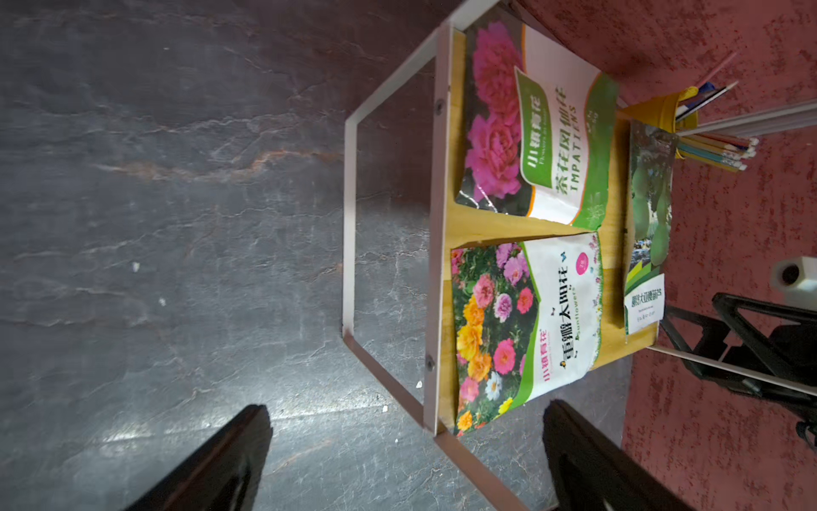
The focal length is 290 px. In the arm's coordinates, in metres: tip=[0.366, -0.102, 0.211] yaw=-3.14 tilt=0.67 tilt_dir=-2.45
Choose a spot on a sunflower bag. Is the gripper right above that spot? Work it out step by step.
Sunflower bag: at (529, 318)
Where the gripper would land: (293, 301)
Offset right in the image ≈ 0.115 m
Offset up in the image ≈ 0.006 m (measured parallel to the ground, though from here the point appears below the landing spot)
Image right, in the arm's axes = (cos(yaw), sin(yaw)) = (cos(-3.14), sin(-3.14)) = (-1.000, -0.002)
Image up, in the arm's axes = (-sin(yaw), cos(yaw)) = (0.002, -1.000)
Move = offset right · image right + offset up · image up = 0.115 · (-1.000, -0.002) + 0.006 · (0.002, -1.000) = (-0.115, -0.006) m
Goal = tip + move = (0.366, -0.102) + (-0.115, -0.006) = (0.251, -0.108) m
Length of the move = √((-0.115)² + (-0.006)²) = 0.115 m
Lined up (within 0.02 m)? 0.115 ≥ 0.02, so no
